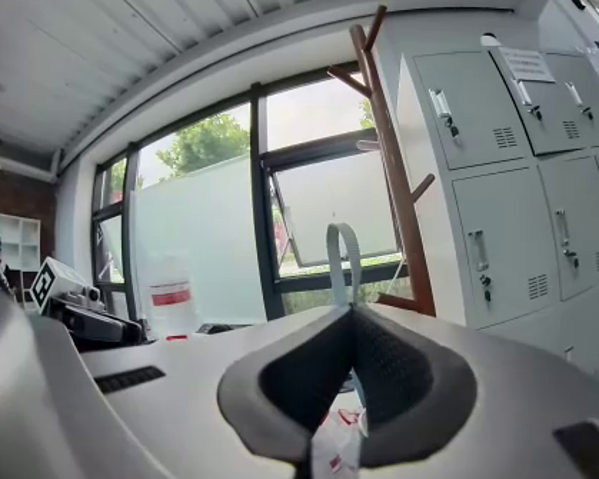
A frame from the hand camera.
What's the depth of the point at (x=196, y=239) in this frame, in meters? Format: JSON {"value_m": 1.787}
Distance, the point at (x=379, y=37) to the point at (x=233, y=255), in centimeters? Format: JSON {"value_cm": 185.8}
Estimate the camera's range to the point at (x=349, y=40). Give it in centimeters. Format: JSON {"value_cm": 112.0}
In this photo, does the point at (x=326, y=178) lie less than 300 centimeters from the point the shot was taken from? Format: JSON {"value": true}
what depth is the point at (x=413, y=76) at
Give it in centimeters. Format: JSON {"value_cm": 50.1}
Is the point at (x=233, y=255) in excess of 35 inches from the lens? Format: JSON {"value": true}
